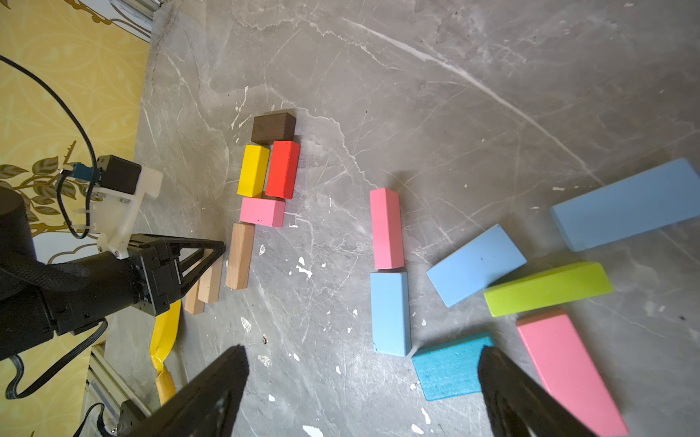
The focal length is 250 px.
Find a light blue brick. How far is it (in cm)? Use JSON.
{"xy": [390, 312], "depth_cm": 19.9}
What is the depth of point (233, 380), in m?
0.088
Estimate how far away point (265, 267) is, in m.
0.298
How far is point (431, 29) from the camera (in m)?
0.221
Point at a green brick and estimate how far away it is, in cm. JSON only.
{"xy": [545, 290], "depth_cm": 14.1}
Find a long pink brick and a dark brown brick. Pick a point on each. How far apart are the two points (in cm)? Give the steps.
Long pink brick: pixel (385, 227), depth ≈ 19.4 cm
Dark brown brick: pixel (274, 128), depth ≈ 29.0 cm
Difference in the image plane ≈ 16.0 cm
Depth difference = 29.0 − 19.4 = 9.6 cm
Total distance = √(difference in the image plane² + depth difference²) = √(16.0² + 9.6²) = 18.7 cm
